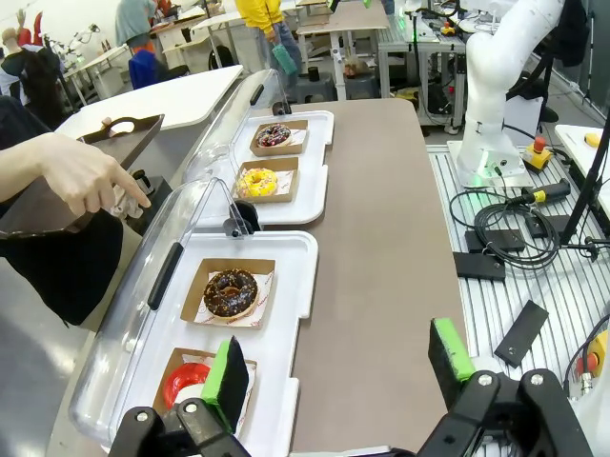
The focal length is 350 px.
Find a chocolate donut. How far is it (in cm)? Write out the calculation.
Position in the image: (232, 292)
Edge pixels: (204, 302), (256, 284)
Size in pixels = √((256 - 204)² + (302 - 284)²) = 55 px
True size ≈ 9.2 cm
Distance from the camera = focal length · true size / size in pixels = 350 · 9.2 / 55 = 58.5 cm
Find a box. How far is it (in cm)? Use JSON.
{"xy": [280, 149], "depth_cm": 86.4}
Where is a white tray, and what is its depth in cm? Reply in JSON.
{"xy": [268, 345], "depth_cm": 49.7}
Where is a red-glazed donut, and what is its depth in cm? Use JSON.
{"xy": [187, 375], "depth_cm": 44.3}
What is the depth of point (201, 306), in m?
0.544
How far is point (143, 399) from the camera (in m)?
0.424
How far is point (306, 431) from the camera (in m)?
0.409
